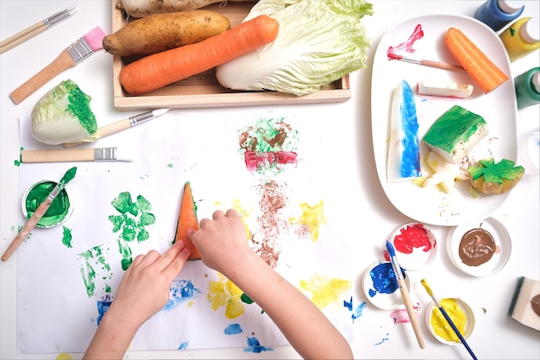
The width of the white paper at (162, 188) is 40.4 centimetres.
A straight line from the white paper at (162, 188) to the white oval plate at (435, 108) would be 36.3 centimetres long.
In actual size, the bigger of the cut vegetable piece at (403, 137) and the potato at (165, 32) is the potato.
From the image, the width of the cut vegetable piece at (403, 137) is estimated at 3.4 centimetres.
